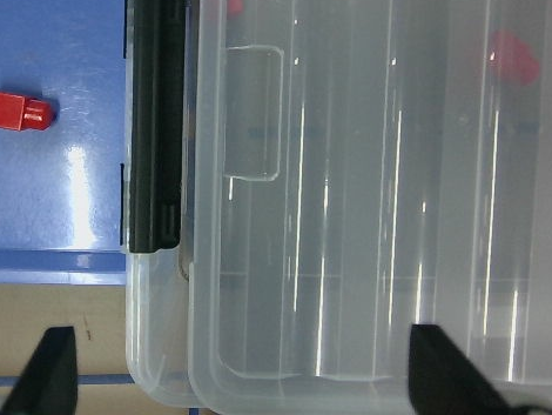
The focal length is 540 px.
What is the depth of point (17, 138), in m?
0.51
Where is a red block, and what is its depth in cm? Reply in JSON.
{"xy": [14, 112], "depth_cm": 48.1}
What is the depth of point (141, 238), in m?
0.34
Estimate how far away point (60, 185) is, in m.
0.52
